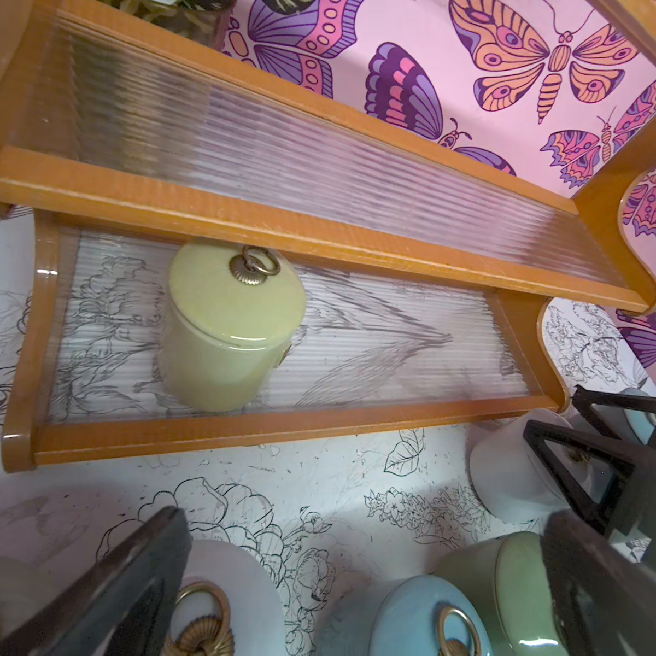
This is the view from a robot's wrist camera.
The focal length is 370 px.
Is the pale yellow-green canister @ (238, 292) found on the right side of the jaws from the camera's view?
no
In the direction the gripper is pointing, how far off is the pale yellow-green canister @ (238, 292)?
12 centimetres
